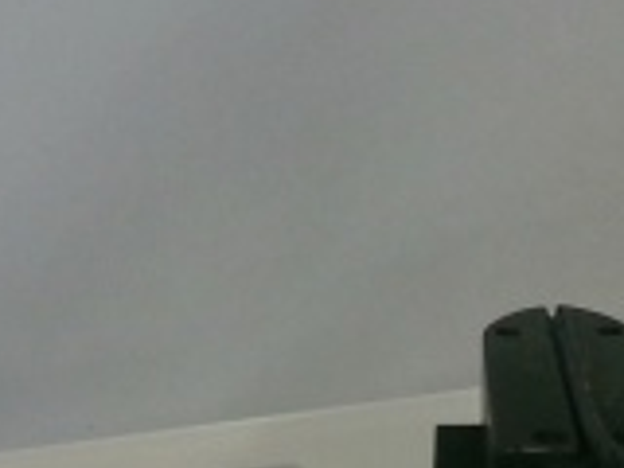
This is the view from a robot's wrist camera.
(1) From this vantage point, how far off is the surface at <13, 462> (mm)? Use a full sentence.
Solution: Along the camera's viewing axis, the surface at <13, 462> is 136 mm out.
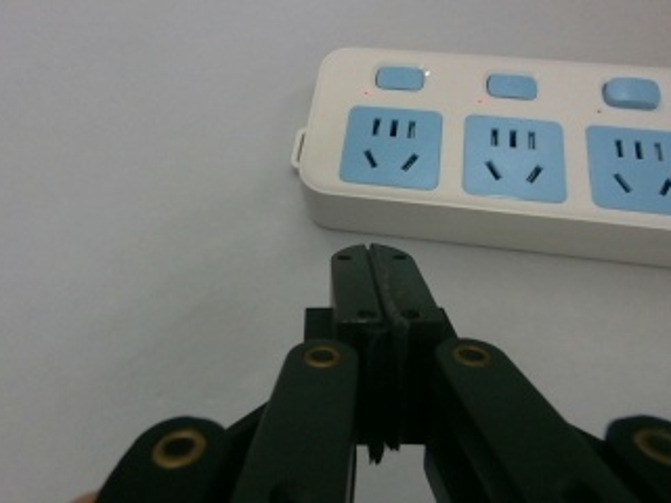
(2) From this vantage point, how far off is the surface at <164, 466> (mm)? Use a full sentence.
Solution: Along the camera's viewing axis, the surface at <164, 466> is 54 mm out.
